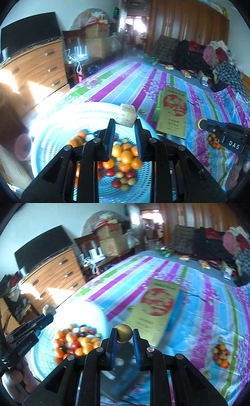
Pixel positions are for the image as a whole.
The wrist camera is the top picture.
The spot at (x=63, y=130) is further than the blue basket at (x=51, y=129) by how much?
Approximately 44 mm

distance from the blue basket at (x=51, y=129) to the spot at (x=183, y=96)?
Approximately 522 mm

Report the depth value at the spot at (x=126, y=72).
Approximately 784 mm

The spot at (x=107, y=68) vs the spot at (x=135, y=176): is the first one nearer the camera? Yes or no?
No

